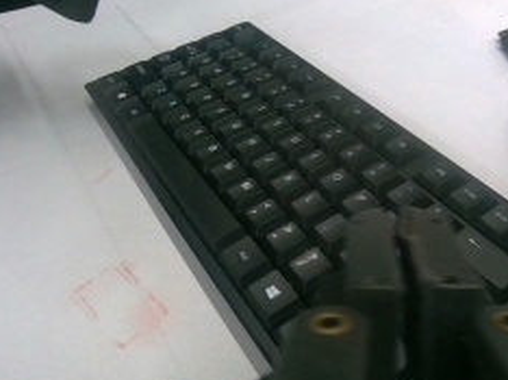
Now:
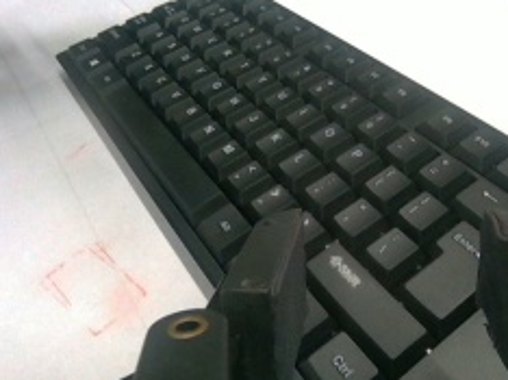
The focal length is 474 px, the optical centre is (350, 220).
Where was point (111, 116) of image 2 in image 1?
[138, 147]
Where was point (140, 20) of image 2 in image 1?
[164, 58]
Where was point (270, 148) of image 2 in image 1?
[284, 188]
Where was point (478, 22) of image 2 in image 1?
[470, 80]
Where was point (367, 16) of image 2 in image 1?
[371, 67]
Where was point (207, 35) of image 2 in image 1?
[227, 78]
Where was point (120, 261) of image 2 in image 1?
[144, 281]
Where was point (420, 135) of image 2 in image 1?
[416, 184]
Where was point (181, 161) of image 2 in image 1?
[203, 194]
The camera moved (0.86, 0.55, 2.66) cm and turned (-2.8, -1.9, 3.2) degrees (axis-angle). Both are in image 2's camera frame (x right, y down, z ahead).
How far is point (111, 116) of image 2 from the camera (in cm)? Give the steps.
Same point in image 1: (138, 147)
Lens distortion: small
Corrected for the turn = (138, 147) rotated by (2.8, 1.9, -3.2) degrees = (151, 136)
Parallax in x = 151 - 111 = 40 px
Pixels from centre = 151 - 350 = -199 px
Depth = (focal length * move right - pixels from centre * move ahead) / parallax = (474 * 0.86 - (-199) * 2.66) / 40 = (407.64 - (-529.34)) / 40 = 936.98 / 40 = 23.4 cm
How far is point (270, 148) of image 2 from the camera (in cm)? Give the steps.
Same point in image 1: (284, 188)
Lens distortion: small
Corrected for the turn = (284, 188) rotated by (2.8, 1.9, -3.2) degrees = (297, 168)
Parallax in x = 297 - 270 = 27 px
Pixels from centre = 297 - 350 = -53 px
Depth = (focal length * move right - pixels from centre * move ahead) / parallax = (474 * 0.86 - (-53) * 2.66) / 27 = (407.64 - (-140.98)) / 27 = 548.62 / 27 = 20.3 cm
